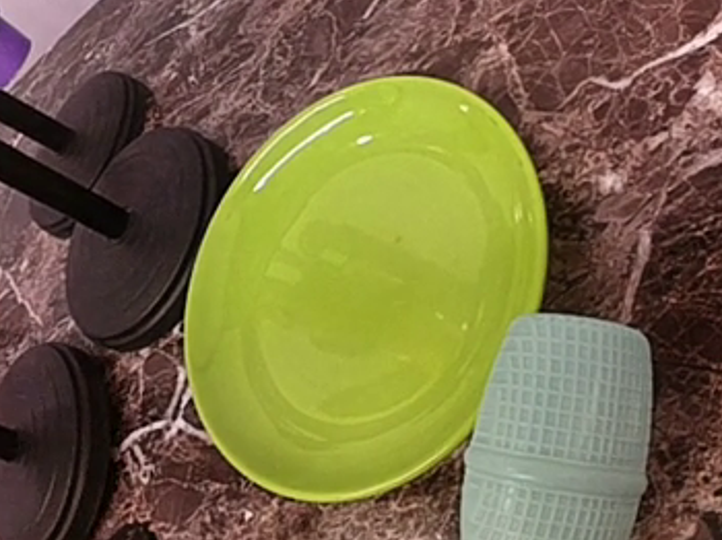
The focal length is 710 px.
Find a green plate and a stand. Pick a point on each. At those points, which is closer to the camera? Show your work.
Green plate: pixel (376, 246), depth ≈ 24.6 cm
Stand: pixel (42, 442), depth ≈ 28.2 cm
Comparison: 24.6 < 28.2
Closer: green plate
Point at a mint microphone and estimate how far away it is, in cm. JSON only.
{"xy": [560, 446], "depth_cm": 14.9}
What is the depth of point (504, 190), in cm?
21.8
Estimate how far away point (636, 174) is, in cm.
21.0
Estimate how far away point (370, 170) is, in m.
0.259
